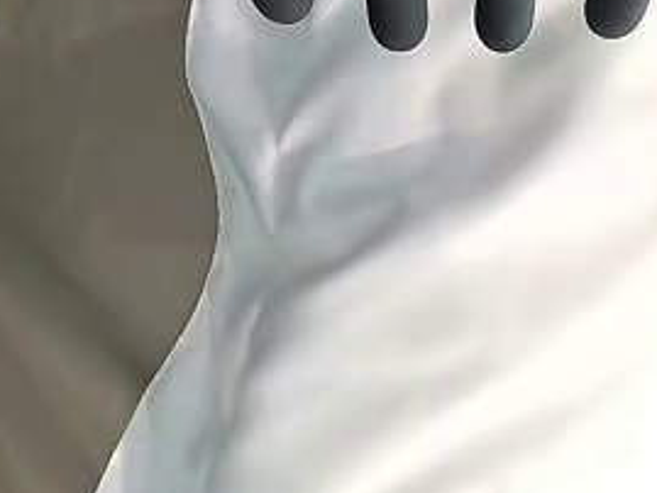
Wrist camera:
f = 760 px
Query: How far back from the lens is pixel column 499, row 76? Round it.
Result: 9 in.
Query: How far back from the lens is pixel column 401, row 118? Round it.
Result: 9 in.
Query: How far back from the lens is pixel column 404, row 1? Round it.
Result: 7 in.
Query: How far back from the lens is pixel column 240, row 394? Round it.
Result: 10 in.
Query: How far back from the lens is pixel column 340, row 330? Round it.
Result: 10 in.
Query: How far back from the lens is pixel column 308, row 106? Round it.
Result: 9 in.
